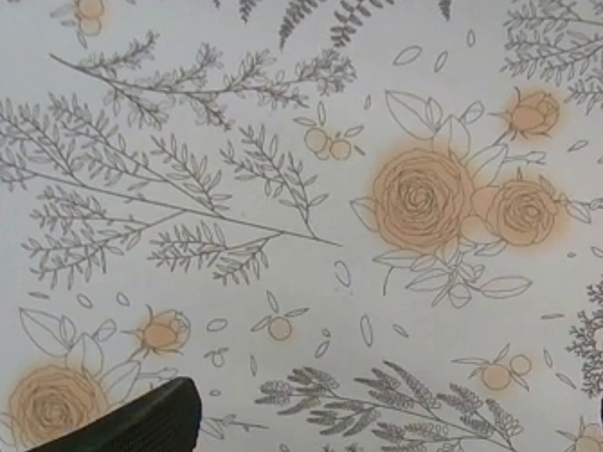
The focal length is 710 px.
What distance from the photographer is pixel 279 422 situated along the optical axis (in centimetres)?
28.5

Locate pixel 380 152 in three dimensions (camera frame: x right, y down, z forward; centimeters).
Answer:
(3.2, -2.9, 28.7)

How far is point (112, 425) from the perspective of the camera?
11.5cm

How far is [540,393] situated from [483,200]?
81 millimetres

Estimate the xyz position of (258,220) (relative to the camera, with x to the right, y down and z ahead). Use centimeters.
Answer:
(-1.7, -0.2, 29.2)

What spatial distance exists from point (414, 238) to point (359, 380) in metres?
0.062

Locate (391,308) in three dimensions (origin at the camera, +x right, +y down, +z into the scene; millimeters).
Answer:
(36, 33, 282)

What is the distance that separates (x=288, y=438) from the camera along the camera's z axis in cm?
28.4

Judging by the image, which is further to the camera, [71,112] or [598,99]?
[71,112]

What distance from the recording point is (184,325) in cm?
29.3

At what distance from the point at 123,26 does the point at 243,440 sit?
17.4 cm

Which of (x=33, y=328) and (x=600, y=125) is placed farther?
(x=33, y=328)

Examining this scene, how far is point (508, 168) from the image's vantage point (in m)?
0.280

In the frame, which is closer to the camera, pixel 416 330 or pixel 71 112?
pixel 416 330

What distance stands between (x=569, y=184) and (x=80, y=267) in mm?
201

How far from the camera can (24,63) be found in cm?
31.0

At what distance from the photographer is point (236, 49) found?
299mm

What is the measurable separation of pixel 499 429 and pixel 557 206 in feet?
0.306

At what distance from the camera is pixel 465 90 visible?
28.4cm

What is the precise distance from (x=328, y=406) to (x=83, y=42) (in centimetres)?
17.6

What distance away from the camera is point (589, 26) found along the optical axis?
27.9 cm
